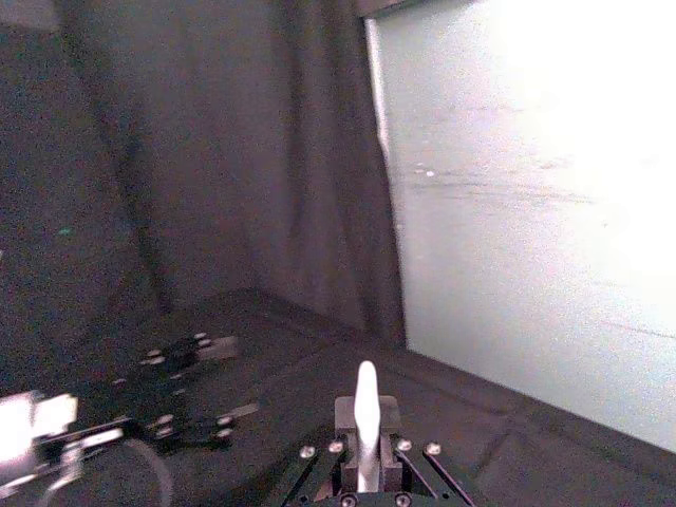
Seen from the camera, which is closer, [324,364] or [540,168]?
[324,364]

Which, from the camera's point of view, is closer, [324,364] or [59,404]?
[59,404]

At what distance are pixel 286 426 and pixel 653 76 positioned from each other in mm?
611

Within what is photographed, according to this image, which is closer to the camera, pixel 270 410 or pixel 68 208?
pixel 270 410

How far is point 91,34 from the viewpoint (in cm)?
61.3

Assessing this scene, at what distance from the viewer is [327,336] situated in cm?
61.2

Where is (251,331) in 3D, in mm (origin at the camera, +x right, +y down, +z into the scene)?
(-137, 123, 666)

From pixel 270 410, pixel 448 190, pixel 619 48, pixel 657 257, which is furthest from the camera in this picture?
pixel 448 190

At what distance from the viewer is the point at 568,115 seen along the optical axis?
0.596 metres

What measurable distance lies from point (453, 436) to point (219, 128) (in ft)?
2.051

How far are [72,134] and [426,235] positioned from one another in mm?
642

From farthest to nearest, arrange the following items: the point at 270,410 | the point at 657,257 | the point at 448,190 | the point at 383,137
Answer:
the point at 383,137 > the point at 448,190 > the point at 657,257 > the point at 270,410

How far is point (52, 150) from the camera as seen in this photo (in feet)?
2.013

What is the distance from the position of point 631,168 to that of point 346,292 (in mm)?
560

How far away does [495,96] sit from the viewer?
0.663 m

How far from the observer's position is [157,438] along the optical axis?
0.977 feet

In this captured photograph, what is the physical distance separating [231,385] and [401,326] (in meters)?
0.504

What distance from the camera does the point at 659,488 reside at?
319mm

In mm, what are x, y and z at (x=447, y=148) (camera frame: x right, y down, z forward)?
(200, -192, 755)

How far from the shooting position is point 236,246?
0.826 metres

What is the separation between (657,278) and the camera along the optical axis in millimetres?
578

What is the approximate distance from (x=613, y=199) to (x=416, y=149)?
1.139ft

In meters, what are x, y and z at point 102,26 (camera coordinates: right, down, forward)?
(-0.352, -0.342, 0.620)
